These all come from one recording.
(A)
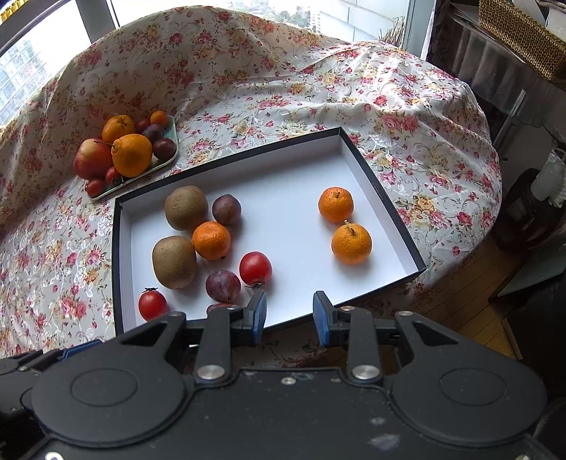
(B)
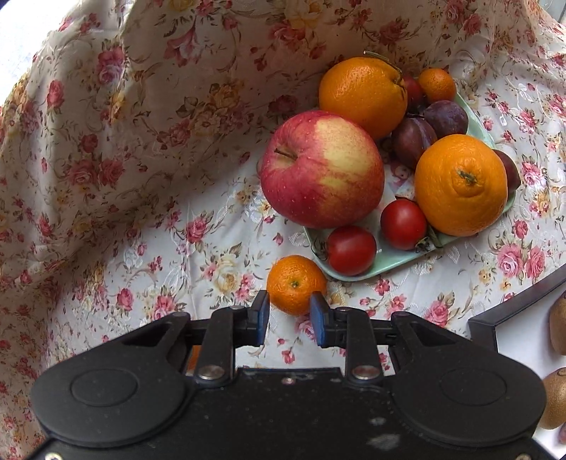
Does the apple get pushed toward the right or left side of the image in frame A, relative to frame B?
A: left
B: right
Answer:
A
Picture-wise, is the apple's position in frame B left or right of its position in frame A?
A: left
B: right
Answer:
B
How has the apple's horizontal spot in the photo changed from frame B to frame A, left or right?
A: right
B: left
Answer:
B
